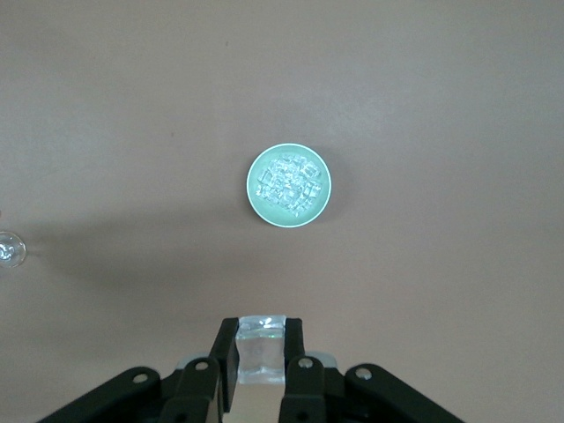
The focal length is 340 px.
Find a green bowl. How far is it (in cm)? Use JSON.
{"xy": [273, 213], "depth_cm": 57.4}
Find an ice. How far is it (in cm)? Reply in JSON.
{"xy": [259, 338], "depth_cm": 14.9}
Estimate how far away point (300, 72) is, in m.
0.563
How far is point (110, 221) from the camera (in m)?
0.611
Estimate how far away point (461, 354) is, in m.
0.647
